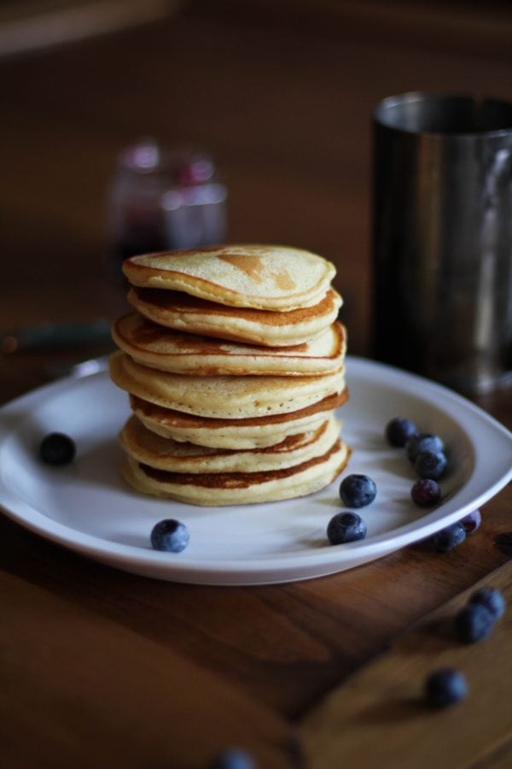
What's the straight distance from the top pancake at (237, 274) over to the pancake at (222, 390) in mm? 47
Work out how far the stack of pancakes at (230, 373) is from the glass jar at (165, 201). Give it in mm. 306
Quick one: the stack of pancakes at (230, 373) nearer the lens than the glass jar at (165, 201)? yes
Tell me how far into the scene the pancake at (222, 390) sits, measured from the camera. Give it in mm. 626
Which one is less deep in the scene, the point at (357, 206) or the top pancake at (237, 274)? top pancake at (237, 274)
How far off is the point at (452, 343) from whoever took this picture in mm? 761
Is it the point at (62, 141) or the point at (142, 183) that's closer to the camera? point at (142, 183)
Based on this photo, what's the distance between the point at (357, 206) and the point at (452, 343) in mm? 252
